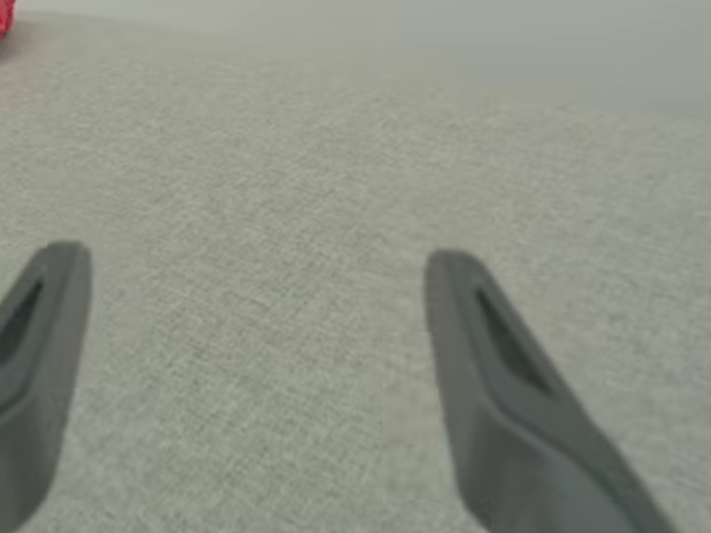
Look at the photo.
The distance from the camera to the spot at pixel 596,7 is 24.3in.
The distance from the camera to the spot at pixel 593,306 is 9.6in.
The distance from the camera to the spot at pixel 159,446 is 8.2in.
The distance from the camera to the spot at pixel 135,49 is 17.5in.
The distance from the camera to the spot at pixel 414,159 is 12.5in.
